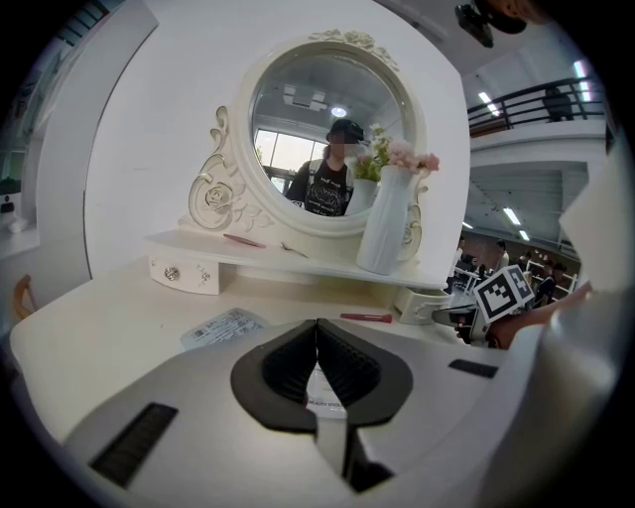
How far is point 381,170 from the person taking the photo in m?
0.299

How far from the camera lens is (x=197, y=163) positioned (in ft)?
0.883

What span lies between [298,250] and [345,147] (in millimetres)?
308

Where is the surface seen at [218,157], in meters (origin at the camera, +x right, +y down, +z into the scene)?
(-0.226, -0.218, 0.277)

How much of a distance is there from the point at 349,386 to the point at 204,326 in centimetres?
20.9

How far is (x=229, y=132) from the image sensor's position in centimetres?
26.1

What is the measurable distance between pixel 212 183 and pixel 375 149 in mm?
379

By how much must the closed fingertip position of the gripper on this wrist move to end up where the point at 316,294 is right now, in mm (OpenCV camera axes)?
(-9, 51, 242)

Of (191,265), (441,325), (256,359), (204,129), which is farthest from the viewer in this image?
(441,325)

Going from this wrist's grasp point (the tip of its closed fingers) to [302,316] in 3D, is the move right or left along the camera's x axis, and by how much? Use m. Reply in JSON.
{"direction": "left", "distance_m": 0.034}

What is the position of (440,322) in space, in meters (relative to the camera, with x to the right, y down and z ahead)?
(0.261, 0.152, 0.244)

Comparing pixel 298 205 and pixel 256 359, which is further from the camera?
pixel 298 205

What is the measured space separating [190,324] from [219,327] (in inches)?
1.82

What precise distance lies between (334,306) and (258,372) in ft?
0.927

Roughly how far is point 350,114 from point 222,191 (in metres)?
0.401

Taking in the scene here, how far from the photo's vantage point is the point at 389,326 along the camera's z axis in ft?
0.894

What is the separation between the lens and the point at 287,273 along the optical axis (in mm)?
375

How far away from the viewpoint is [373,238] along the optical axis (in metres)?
0.306

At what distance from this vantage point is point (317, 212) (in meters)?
0.369

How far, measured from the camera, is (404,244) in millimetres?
402

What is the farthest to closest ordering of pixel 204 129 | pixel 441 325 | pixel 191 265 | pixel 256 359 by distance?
pixel 441 325
pixel 204 129
pixel 191 265
pixel 256 359

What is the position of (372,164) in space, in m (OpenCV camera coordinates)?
(0.165, -0.255, 0.388)

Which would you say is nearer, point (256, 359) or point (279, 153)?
point (256, 359)

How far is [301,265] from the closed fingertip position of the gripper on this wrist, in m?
0.161

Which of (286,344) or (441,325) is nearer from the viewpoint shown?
(286,344)

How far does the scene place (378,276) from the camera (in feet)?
0.970

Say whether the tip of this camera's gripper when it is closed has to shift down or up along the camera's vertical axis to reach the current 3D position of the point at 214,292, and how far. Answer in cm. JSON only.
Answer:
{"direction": "down", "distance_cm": 2.6}
